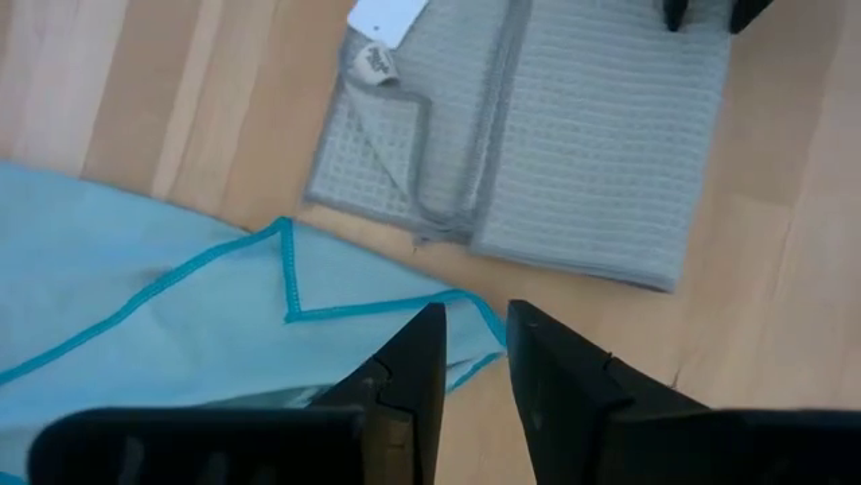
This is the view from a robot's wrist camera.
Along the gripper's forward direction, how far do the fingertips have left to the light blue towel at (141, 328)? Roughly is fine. 12 cm.
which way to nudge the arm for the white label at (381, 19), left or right Left.
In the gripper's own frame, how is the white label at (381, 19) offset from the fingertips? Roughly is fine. 4 cm to the left / 9 cm up / 19 cm forward.
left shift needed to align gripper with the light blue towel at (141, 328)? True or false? True.
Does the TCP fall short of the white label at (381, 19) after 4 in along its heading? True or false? True.
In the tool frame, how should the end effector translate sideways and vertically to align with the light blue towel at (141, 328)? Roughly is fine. 18 cm to the left / 7 cm down.
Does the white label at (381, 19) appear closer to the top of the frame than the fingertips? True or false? True.
